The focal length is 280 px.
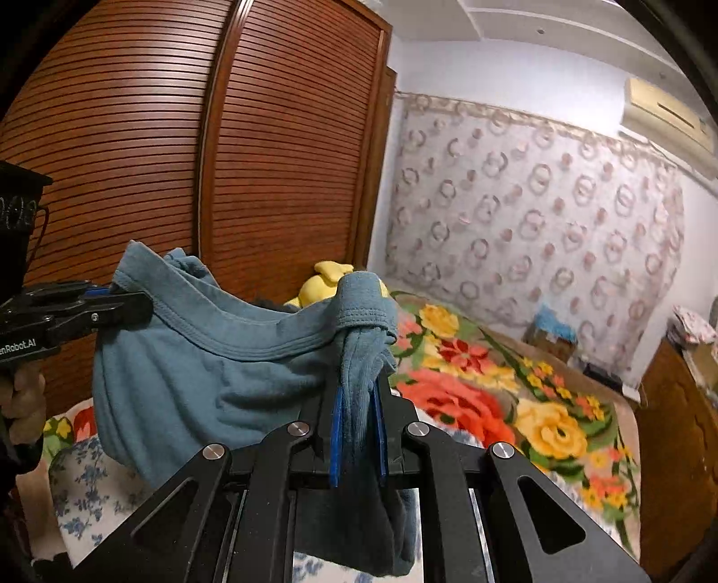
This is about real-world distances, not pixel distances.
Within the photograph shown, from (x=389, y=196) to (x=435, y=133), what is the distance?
613 mm

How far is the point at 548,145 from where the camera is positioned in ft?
4.060

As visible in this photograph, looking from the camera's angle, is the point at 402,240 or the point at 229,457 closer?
the point at 229,457

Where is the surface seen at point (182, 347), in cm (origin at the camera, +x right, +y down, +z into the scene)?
(-9.9, 2.2, 13.9)

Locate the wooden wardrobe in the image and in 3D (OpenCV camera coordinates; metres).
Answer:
(135, 157), at (-0.518, -0.357, 0.436)

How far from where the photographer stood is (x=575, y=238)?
1.319 meters

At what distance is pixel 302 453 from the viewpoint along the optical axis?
0.069 metres

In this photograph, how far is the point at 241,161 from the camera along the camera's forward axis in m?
0.661

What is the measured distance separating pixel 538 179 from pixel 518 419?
4.819 ft

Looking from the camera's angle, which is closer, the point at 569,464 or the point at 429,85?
the point at 569,464

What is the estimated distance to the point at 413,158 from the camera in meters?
1.824

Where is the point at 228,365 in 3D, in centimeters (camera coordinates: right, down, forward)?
(-7.1, 3.1, 14.4)

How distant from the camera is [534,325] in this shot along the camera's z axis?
5.048 feet

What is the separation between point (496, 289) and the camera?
173.2 centimetres

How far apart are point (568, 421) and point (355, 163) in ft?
4.145

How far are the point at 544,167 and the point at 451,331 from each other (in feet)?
4.134

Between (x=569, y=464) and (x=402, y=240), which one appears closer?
(x=569, y=464)

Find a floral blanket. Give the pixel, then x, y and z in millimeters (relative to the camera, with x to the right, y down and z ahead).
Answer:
[471,381], at (391, 244, 875)

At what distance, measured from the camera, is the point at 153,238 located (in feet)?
1.863
